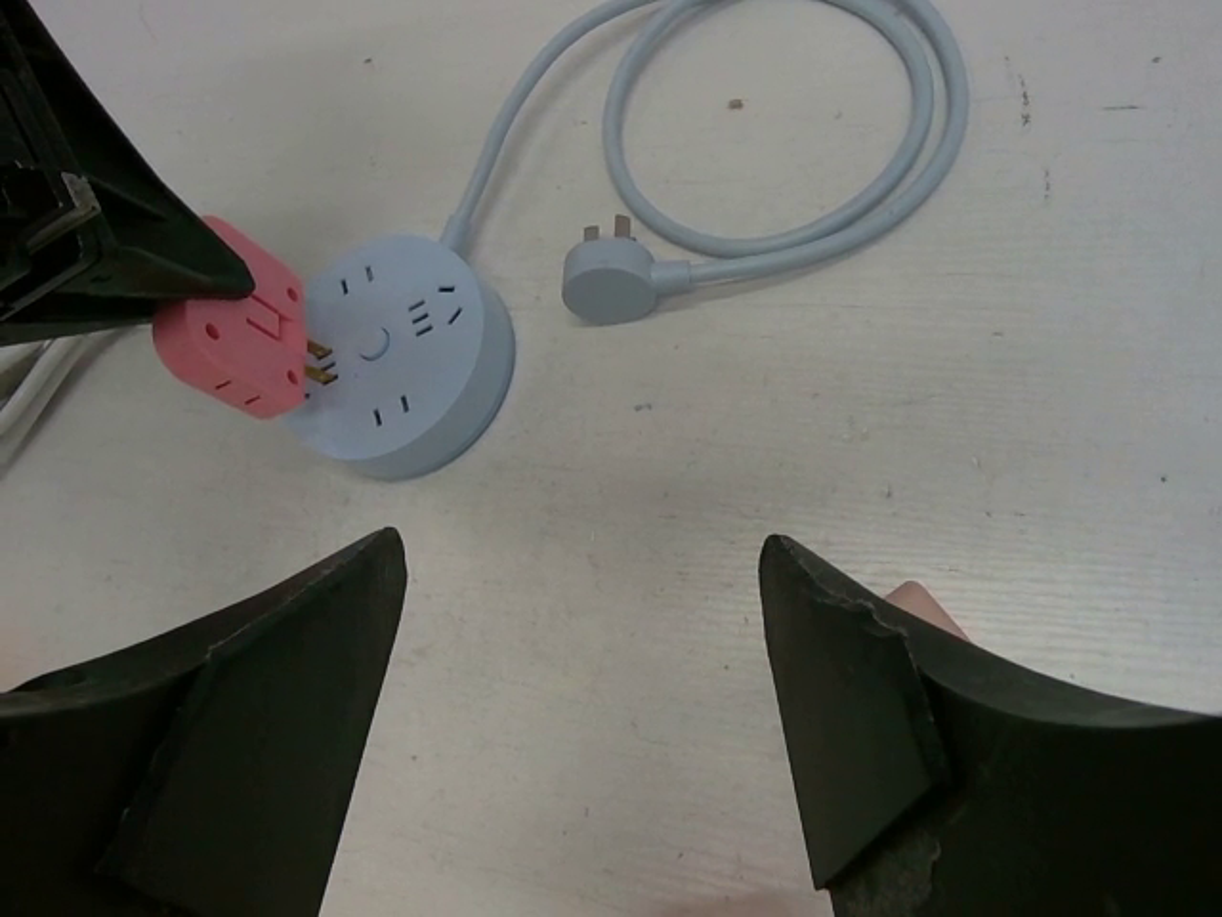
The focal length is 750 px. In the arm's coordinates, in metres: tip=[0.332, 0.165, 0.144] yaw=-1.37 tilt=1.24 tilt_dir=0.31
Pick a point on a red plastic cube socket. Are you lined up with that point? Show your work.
Red plastic cube socket: at (235, 348)
Going straight down, the gripper lands at: (706, 631)
Offset right in the picture: about -0.144 m
Offset up in the picture: about 0.090 m
Picture right, in the arm's axes = (cos(yaw), sin(yaw)) = (cos(-1.37), sin(-1.37)) = (0.199, -0.980)
Picture up, in the arm's axes = (-sin(yaw), cos(yaw)) = (0.980, 0.199)
Move = offset right * picture right + offset up * picture up = -0.144 * (0.199, -0.980) + 0.090 * (0.980, 0.199) = (0.060, 0.159) m
Goal = tip + move = (0.332, 0.165) + (0.060, 0.159) = (0.392, 0.324) m
Distance to move = sqrt(0.060^2 + 0.159^2) = 0.170 m
Lined up (within 0.02 m)? 0.170 >= 0.02, so no
